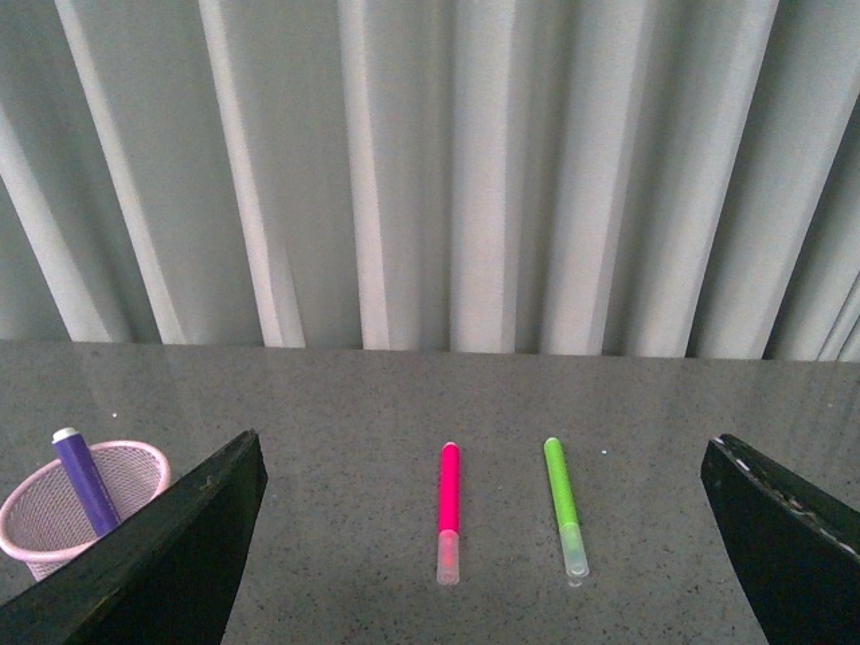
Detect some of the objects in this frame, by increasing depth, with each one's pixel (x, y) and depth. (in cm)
- pink mesh basket: [43, 524]; 33.0 cm
- purple marker: [70, 446]; 33.9 cm
- pink marker: [448, 573]; 36.9 cm
- green marker: [575, 562]; 37.6 cm
- grey curtain: [638, 178]; 57.3 cm

